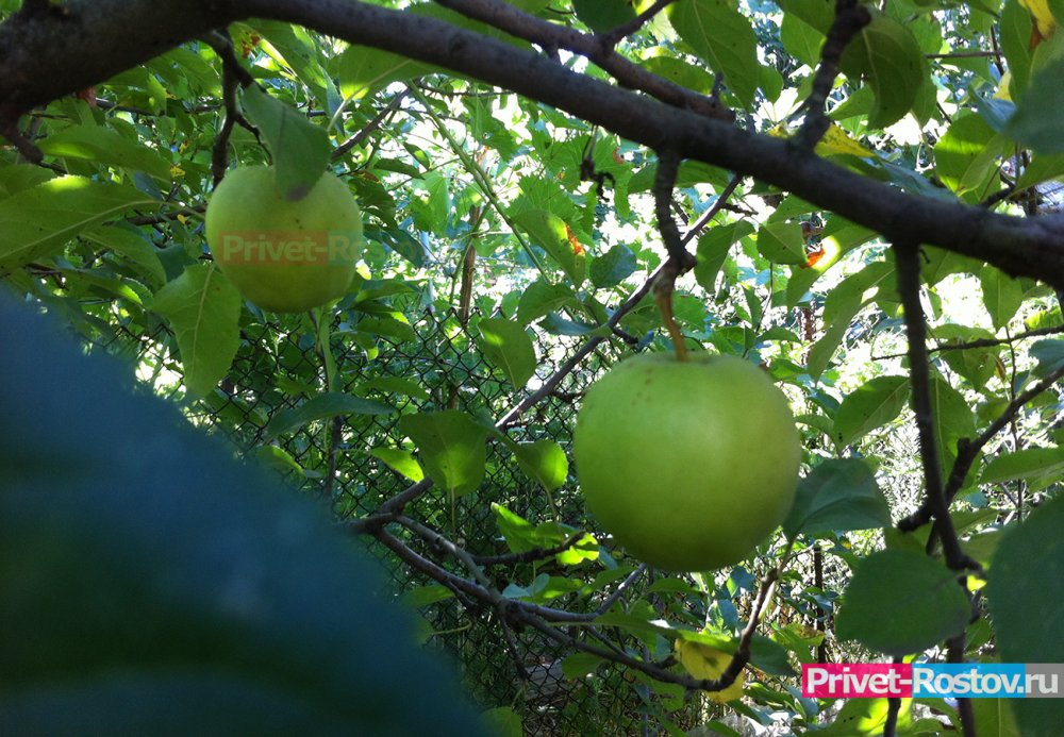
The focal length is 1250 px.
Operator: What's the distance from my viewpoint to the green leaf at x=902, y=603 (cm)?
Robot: Around 38.5 cm.
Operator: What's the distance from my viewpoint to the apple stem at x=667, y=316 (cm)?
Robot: Around 41.3 cm.
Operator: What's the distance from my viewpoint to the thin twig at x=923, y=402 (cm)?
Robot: Around 36.4 cm.
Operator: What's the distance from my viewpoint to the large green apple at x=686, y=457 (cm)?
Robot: Around 39.6 cm.
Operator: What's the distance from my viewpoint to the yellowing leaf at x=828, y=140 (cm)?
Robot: Around 55.9 cm.
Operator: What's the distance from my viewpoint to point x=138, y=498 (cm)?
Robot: Around 18.1 cm.
